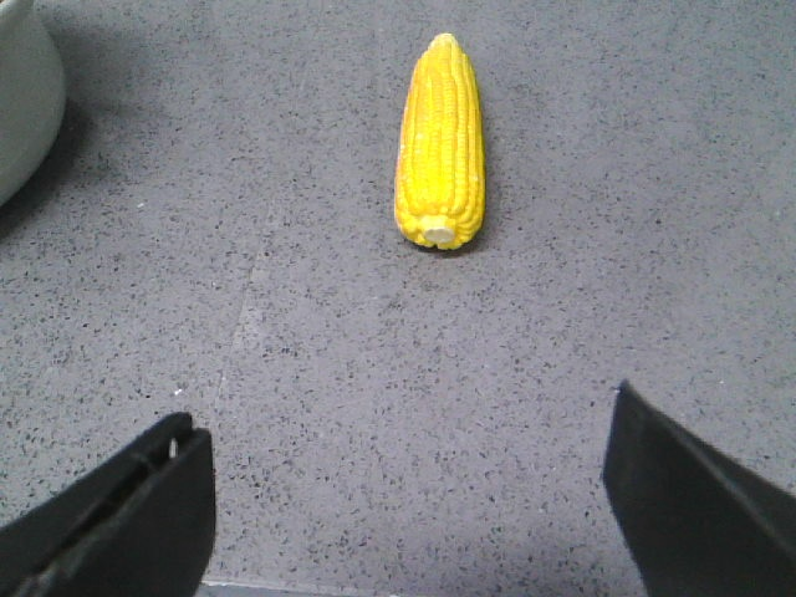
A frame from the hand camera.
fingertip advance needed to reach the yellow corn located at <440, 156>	24.9 centimeters
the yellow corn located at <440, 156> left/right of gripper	right
